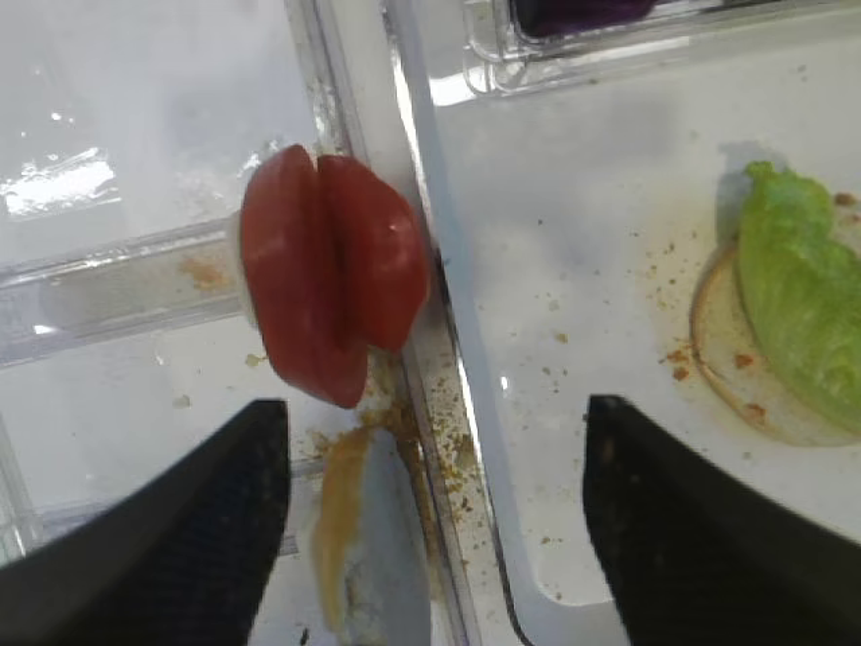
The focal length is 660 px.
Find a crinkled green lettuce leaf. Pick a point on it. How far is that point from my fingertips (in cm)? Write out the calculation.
Where the fingertips would meet: pixel (437, 444), depth ≈ 12.1 cm
Crinkled green lettuce leaf: pixel (799, 276), depth ≈ 21.7 cm
Ahead = object depth - fingertip depth = 21.7 - 12.1 = 9.6 cm
Right of the fingertips ≈ 11.9 cm
Down from the fingertips ≈ -3.3 cm
Total distance = √(ahead² + right² + down²) = √(9.6² + 11.9² + (-3.3)²) = 15.6 cm
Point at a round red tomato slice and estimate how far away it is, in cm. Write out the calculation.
Position in the image: (315, 346)
Edges: (263, 164), (331, 401)
Size in the image = √((331 - 263)² + (401 - 164)²) = 247 px
True size ≈ 7.3 cm
Depth = focal length × true size / size in the image = 660 × 7.3 / 247 = 19.5 cm
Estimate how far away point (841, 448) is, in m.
0.259
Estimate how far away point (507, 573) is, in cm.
27.5
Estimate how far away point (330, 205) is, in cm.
19.7
